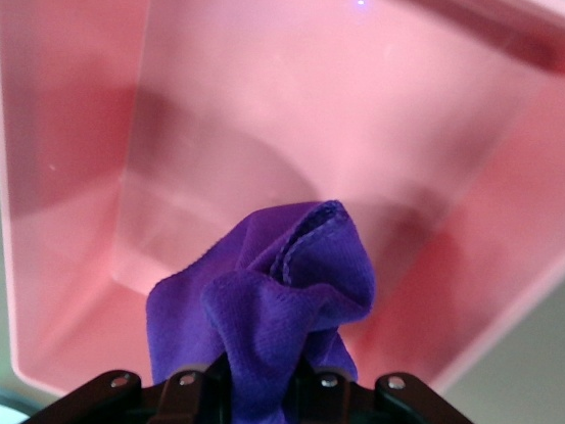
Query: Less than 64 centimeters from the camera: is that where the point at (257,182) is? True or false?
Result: true
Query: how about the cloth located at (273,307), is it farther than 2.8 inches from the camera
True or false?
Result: true
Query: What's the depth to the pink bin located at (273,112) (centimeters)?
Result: about 24 centimeters
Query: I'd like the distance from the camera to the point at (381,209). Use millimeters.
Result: about 265 millimeters
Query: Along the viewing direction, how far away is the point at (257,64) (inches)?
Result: about 9 inches
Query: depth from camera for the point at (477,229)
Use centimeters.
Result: about 22 centimeters
